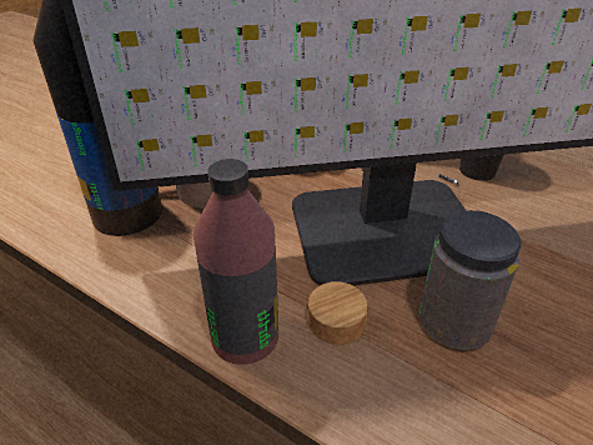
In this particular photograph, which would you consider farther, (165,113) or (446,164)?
(446,164)

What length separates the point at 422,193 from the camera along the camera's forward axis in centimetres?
64.8

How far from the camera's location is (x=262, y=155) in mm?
501

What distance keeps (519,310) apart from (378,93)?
26.7 cm

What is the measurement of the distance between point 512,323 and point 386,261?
0.141 m

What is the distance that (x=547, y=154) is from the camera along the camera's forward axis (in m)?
2.088

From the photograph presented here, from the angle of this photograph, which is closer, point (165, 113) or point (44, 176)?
point (165, 113)

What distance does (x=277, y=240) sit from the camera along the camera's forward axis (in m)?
0.590

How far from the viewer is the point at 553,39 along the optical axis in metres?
0.471

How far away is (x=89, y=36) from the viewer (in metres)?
0.400

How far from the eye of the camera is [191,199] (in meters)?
0.635

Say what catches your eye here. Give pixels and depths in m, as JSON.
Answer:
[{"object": "bottle", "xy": [237, 266], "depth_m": 0.378}, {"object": "monitor", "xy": [368, 41], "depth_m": 0.442}, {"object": "cylinder", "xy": [337, 313], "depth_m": 0.471}, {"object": "jar", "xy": [468, 278], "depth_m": 0.405}]

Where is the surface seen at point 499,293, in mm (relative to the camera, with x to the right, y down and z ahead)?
(174, 60, 417)

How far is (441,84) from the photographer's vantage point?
0.482 metres

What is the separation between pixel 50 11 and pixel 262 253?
0.307 m

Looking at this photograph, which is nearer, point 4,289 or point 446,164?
point 446,164

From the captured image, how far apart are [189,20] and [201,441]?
3.276 ft

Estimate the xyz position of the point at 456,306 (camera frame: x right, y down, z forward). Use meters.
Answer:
(0.141, 0.074, 0.430)
